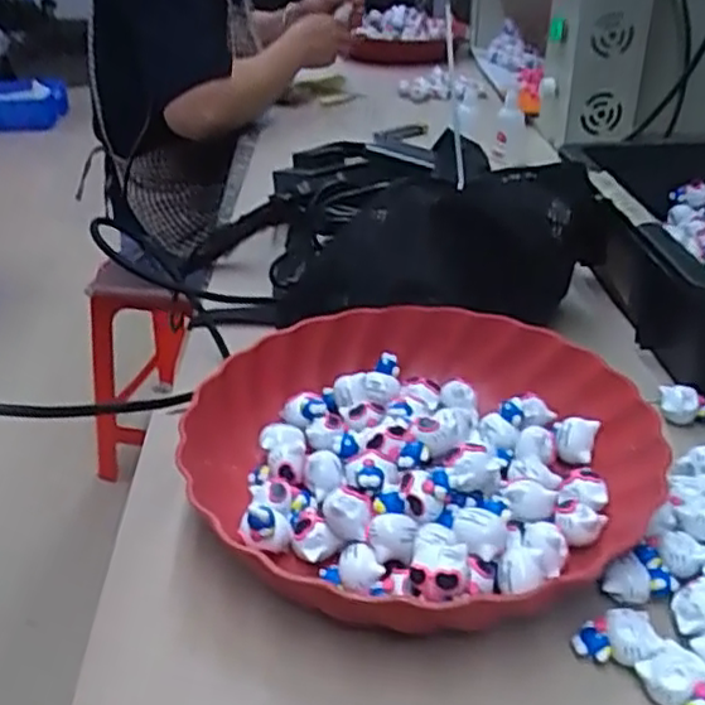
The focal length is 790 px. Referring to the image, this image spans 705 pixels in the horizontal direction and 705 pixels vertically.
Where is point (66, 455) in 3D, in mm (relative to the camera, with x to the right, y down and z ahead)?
(-661, 239, 1815)

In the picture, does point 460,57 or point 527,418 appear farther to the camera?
point 460,57

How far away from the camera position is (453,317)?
0.521m

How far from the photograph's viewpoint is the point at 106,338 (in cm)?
155.7

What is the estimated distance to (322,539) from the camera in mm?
382

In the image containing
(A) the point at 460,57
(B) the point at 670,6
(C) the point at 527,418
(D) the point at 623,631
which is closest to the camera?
(D) the point at 623,631

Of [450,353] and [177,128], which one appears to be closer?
[450,353]

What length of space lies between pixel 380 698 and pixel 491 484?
0.391 ft

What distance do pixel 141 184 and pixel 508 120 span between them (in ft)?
2.016

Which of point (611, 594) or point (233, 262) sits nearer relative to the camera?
point (611, 594)

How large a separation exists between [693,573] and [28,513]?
5.773ft

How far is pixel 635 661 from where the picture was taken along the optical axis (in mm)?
326

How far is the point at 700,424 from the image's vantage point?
0.483 meters

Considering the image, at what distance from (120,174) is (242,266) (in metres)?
0.703

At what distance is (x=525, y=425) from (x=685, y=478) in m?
0.089

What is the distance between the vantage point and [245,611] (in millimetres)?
370

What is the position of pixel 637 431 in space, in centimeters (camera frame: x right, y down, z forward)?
(15.4, 4.3, 42.4)

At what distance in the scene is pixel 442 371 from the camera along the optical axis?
0.496m

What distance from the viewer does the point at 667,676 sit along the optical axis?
0.316 metres

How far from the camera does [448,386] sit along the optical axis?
1.597ft

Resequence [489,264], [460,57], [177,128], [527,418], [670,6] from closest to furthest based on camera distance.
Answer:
[527,418], [489,264], [670,6], [177,128], [460,57]

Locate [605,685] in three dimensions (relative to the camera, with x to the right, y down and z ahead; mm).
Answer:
(108, 142, 335)

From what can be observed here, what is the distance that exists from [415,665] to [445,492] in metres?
0.080
